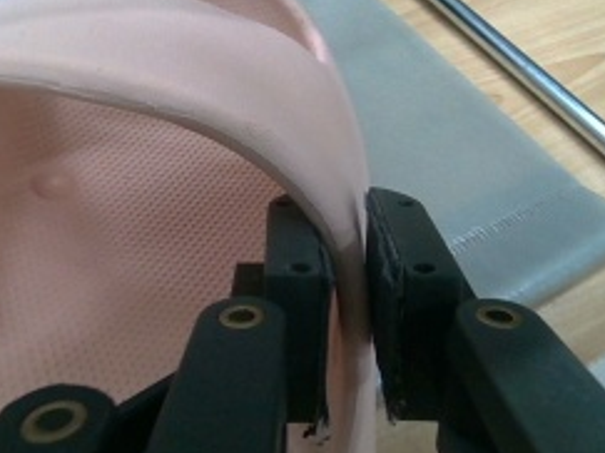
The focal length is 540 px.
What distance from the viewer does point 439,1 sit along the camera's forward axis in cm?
26.3

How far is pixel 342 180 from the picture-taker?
103mm

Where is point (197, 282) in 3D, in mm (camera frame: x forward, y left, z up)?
(157, 30, -16)

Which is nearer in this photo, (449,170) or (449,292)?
(449,292)

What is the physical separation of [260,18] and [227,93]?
0.299 ft

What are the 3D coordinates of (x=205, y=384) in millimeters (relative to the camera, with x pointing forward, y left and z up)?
(63, 11, -19)

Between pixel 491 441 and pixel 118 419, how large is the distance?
0.04m

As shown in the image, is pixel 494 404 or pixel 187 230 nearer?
pixel 494 404

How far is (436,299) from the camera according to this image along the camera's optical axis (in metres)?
0.08

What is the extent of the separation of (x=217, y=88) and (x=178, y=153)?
0.07 m

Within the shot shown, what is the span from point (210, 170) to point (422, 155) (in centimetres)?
8.7

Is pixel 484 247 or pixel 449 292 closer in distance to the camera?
pixel 449 292

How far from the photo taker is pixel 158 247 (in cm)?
16.0

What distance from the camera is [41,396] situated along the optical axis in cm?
6.3

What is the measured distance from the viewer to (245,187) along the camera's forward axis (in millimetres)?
158

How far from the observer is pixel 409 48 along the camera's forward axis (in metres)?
0.24

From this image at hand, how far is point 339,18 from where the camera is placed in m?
0.25

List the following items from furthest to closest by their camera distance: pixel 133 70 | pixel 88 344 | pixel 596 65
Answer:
pixel 596 65 > pixel 88 344 > pixel 133 70

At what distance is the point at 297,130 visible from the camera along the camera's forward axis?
97mm

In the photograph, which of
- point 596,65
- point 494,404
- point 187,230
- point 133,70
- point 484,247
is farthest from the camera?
point 596,65

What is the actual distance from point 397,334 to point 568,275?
0.12 metres

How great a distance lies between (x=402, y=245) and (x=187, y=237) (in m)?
0.09

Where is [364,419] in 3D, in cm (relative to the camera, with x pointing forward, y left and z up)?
(11.5, -1.3, -4.2)
